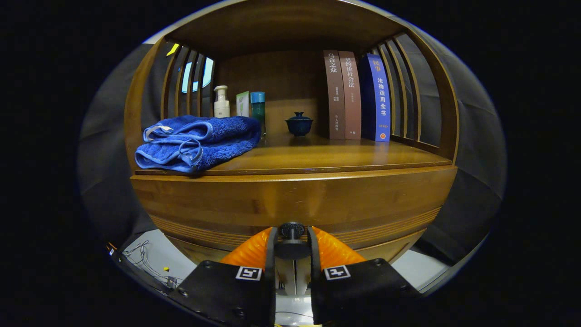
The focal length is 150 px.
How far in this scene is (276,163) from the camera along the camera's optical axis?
0.154 metres

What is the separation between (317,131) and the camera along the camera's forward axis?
47.0 centimetres

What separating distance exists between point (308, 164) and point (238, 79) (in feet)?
1.543

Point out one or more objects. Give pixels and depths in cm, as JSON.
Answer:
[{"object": "teal-capped bottle", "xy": [258, 109], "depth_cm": 34.2}, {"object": "polished wooden countertop", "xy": [327, 156], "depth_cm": 17.4}, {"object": "white pump bottle", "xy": [221, 102], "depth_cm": 32.6}, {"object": "dark blue lidded tea cup", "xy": [299, 123], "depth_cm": 34.9}, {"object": "folded blue towel", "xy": [197, 141], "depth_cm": 12.2}, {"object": "small dark round drawer knob", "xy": [291, 231], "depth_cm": 12.5}]

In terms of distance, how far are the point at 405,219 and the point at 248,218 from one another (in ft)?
0.613

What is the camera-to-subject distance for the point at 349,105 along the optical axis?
0.288 m

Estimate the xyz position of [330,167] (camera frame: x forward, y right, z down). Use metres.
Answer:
(0.137, 0.034, -0.002)

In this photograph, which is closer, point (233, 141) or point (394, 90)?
point (233, 141)

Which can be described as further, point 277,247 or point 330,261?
point 277,247

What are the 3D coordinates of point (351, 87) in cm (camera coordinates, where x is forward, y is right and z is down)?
(27.0, 12.9, -21.2)

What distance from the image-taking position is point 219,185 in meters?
0.123

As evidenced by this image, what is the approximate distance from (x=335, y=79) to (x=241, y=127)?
241mm

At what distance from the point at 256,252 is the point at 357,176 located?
0.359 feet

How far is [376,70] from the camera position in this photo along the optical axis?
0.230 metres

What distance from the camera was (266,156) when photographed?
0.630 ft

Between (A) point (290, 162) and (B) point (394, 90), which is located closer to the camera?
(A) point (290, 162)

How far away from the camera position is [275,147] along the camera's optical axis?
245 millimetres

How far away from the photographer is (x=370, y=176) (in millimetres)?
122
